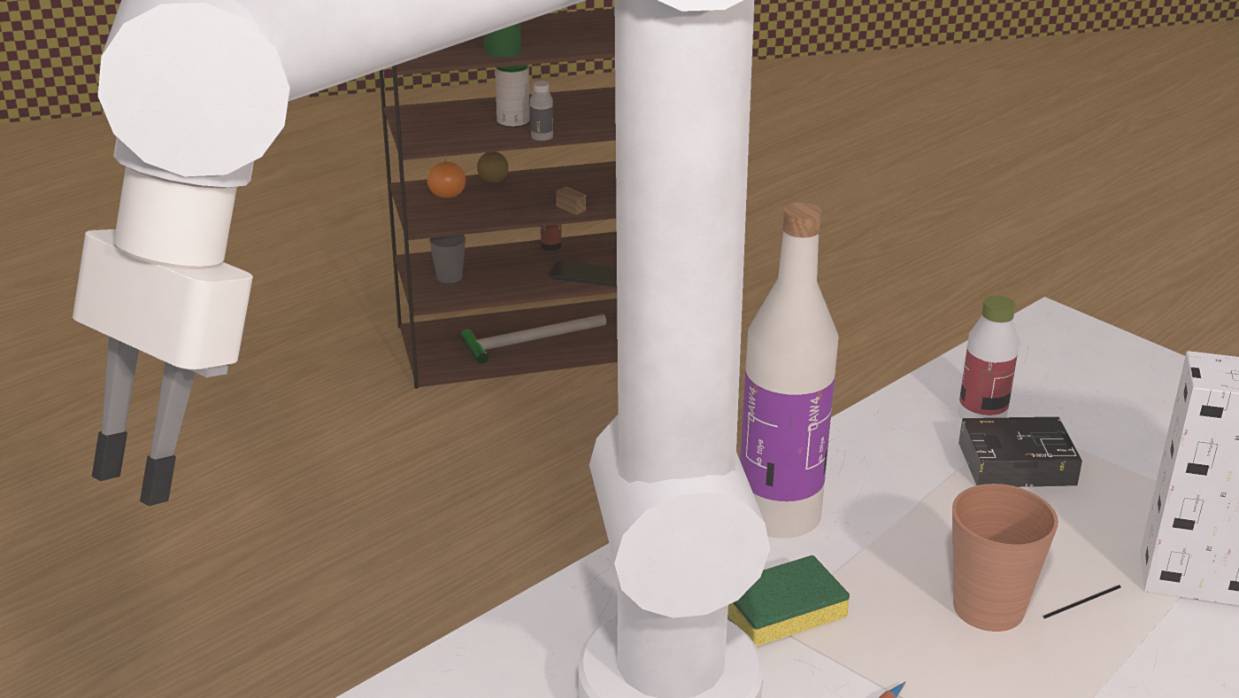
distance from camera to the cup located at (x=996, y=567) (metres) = 1.2
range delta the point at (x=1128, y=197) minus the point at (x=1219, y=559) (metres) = 2.8
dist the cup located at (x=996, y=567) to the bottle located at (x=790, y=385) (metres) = 0.2
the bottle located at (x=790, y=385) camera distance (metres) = 1.3
